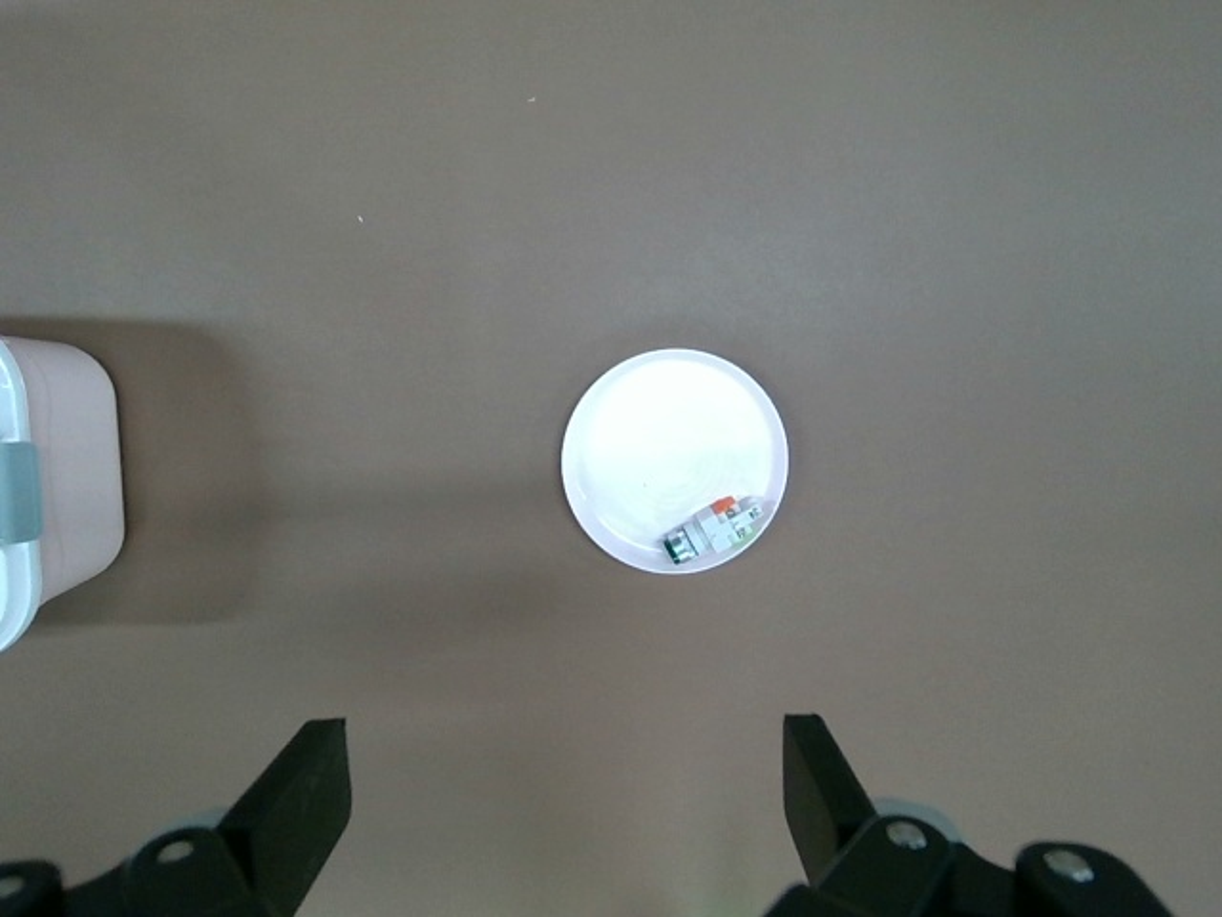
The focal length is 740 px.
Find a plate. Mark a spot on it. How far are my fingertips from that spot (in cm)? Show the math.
Where the fingertips would meet: at (566, 730), depth ~ 16.4 cm
Plate: at (676, 430), depth ~ 61.1 cm
Ahead = object depth - fingertip depth = 61.1 - 16.4 = 44.7 cm
Right of the fingertips ~ 6.2 cm
Down from the fingertips ~ -8.5 cm
Distance = sqrt(ahead**2 + right**2 + down**2) = sqrt(44.7**2 + 6.2**2 + (-8.5)**2) = 45.9 cm
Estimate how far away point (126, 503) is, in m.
0.622
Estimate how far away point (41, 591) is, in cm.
49.6
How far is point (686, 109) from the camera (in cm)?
58.1
